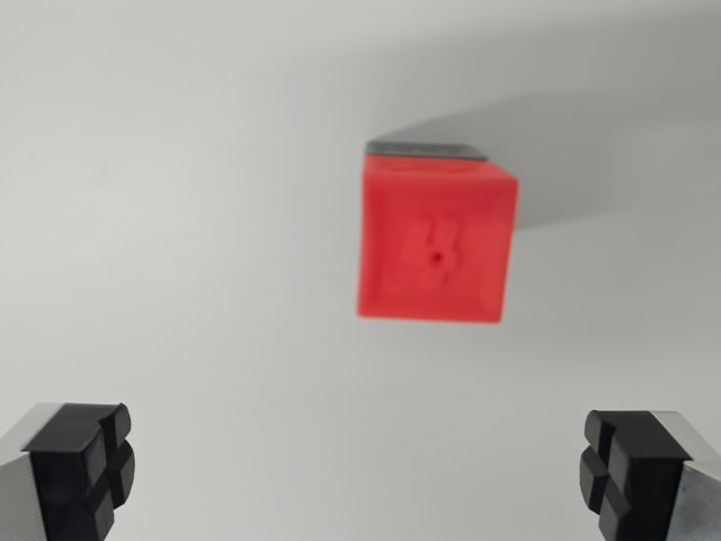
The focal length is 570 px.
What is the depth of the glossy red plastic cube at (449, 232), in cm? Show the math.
Actual size ≈ 5.2 cm
Edge pixels: (363, 228), (510, 236)
Size in the image = √((510 - 363)² + (236 - 228)²) = 147 px
Depth = focal length · actual size / size in the image = 570 · 5.2 / 147 = 20.2 cm
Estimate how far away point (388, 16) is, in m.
0.280
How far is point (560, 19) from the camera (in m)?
0.280
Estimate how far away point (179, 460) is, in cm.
34.9
